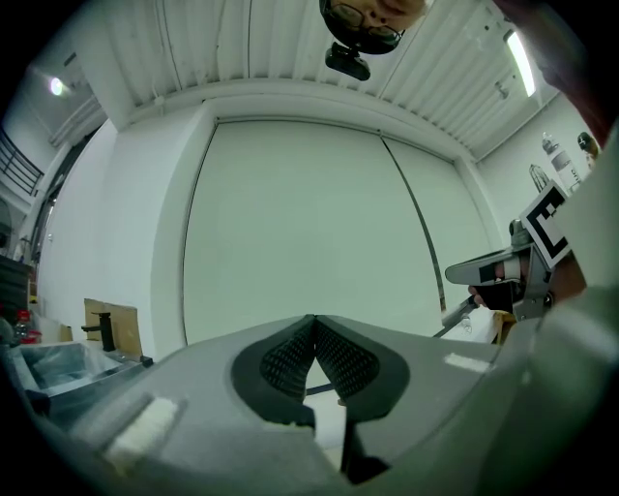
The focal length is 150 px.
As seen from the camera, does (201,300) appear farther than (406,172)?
No

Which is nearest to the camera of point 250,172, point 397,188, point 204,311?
point 204,311

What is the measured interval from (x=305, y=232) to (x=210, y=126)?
1.274 m

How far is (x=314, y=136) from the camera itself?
1.110 m

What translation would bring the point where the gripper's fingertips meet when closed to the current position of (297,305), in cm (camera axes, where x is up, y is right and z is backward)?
(-25.1, -7.5, -59.6)

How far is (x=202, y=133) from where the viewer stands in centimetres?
80.2

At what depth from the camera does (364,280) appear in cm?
80.8

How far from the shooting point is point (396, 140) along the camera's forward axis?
4.548 feet

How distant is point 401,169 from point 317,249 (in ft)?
4.043

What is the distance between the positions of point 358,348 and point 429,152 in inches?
103.27

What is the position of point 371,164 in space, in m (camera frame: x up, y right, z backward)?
(0.714, 0.536, -1.129)

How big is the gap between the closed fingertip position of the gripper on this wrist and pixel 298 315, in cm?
65.9

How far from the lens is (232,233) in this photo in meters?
0.748

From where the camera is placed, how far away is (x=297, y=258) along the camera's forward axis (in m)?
0.776

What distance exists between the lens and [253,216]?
0.799 meters

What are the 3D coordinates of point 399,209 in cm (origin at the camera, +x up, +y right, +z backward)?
(28.3, 70.4, -103.1)

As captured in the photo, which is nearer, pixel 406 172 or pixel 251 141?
pixel 251 141

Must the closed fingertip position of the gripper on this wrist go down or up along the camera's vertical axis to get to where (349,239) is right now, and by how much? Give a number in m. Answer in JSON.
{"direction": "up", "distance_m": 0.089}

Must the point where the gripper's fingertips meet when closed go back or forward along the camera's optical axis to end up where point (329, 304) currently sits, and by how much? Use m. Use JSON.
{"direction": "forward", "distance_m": 0.625}

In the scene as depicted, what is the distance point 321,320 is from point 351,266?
0.759 metres

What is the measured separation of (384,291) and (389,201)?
2.244ft

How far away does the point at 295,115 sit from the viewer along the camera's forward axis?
1.135 metres

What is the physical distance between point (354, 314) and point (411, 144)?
2113 mm

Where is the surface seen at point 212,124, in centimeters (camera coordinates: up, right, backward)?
(108.0, -87.6, -92.5)

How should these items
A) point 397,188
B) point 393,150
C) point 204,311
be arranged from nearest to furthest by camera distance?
point 204,311
point 397,188
point 393,150

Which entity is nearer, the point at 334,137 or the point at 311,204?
the point at 311,204

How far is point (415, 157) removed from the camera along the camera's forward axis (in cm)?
137.0
